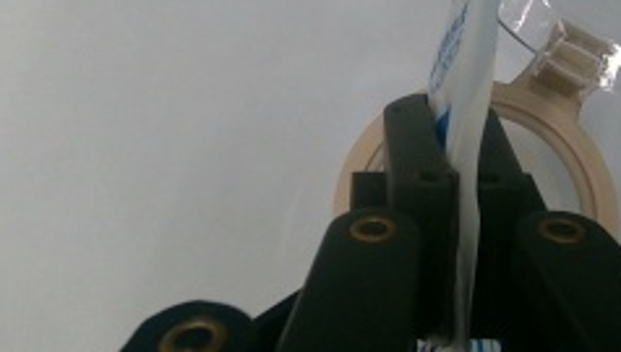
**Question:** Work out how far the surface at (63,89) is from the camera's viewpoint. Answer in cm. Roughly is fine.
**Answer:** 29 centimetres

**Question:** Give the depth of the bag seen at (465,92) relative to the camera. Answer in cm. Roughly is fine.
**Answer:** 9 centimetres

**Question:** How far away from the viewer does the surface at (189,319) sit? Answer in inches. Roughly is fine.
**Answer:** 3 inches

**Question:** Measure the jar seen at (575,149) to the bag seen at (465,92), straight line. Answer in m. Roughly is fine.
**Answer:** 0.07 metres

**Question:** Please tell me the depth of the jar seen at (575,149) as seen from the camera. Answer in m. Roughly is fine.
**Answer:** 0.15 metres

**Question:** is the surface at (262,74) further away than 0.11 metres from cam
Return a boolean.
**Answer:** true

